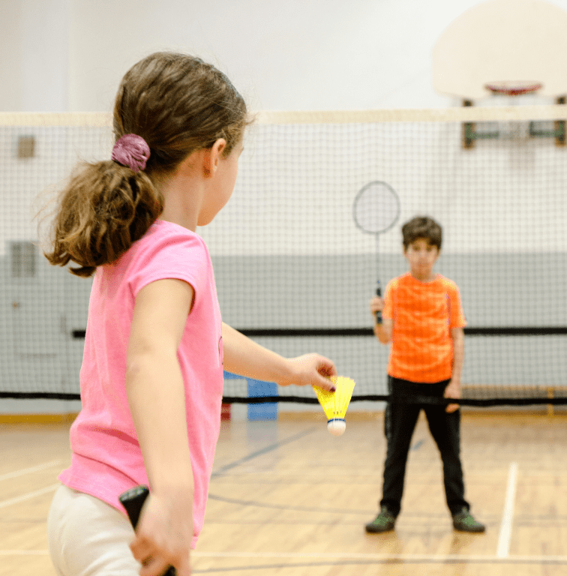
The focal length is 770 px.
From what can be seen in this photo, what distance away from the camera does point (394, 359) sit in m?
4.14

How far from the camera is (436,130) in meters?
8.84

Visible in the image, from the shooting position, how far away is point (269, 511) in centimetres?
456

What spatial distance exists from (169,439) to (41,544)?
334cm

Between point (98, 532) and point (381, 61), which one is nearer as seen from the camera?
point (98, 532)

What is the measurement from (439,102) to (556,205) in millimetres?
1759

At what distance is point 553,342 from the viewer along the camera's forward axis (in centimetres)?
862

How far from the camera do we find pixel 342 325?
8.99 m

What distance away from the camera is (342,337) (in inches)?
349

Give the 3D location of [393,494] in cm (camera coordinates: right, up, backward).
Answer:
(57, -108, -400)

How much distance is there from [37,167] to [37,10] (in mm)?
1818

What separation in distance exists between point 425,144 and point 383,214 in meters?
2.06

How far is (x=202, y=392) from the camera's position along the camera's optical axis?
3.53 feet

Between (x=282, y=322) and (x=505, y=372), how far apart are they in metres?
2.64

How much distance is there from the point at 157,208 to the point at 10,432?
789 cm

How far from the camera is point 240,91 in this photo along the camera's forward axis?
4.68 ft

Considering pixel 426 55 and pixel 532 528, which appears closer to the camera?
pixel 532 528

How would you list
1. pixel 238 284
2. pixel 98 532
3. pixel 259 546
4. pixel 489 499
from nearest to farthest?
pixel 98 532
pixel 259 546
pixel 489 499
pixel 238 284

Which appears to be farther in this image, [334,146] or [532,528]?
[334,146]

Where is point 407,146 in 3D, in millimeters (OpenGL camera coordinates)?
(1422, 1620, -8789)

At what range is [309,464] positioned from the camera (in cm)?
620

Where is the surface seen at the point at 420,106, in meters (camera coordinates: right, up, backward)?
(1.56, 2.06, -8.74)

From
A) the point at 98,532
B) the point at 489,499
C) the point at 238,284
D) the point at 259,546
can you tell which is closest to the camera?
the point at 98,532
